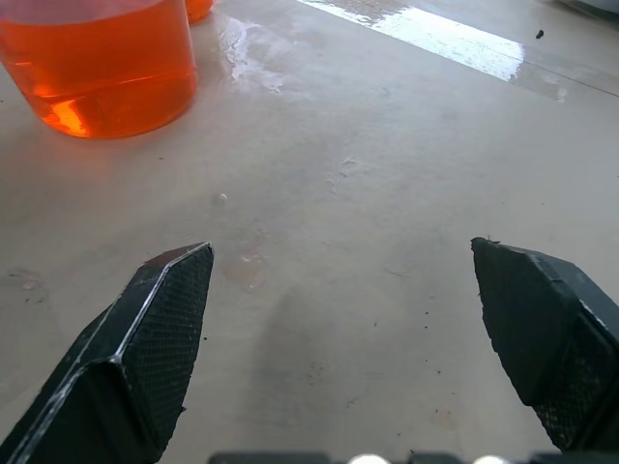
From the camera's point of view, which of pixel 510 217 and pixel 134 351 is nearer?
pixel 134 351

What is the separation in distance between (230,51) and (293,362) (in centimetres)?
18.9

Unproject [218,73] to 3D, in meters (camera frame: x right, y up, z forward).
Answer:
(-0.049, 0.089, 0.210)

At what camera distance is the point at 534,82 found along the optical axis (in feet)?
0.697

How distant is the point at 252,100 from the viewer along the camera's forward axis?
19.4 cm

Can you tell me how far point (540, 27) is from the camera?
0.844 ft

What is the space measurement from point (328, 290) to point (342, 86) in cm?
12.3

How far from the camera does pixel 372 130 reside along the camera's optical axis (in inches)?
7.06

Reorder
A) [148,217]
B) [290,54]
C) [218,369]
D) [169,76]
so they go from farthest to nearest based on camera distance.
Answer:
[290,54] > [169,76] > [148,217] > [218,369]

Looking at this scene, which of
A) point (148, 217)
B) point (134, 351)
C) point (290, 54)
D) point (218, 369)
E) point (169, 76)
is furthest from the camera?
point (290, 54)

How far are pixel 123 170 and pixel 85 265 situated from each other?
0.161ft

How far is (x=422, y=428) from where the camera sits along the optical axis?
0.100 metres

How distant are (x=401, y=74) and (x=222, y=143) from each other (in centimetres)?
10.9

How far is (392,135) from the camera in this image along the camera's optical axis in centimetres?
17.7

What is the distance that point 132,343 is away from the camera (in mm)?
60

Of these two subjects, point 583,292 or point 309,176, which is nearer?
point 583,292

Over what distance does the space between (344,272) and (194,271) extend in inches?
2.30

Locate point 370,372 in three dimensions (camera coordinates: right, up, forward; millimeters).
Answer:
(19, -40, 110)

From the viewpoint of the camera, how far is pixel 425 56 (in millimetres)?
225

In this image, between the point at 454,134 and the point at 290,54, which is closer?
the point at 454,134

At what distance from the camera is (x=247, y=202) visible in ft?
0.493

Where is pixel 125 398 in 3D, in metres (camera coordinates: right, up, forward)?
(-0.029, -0.026, 0.060)
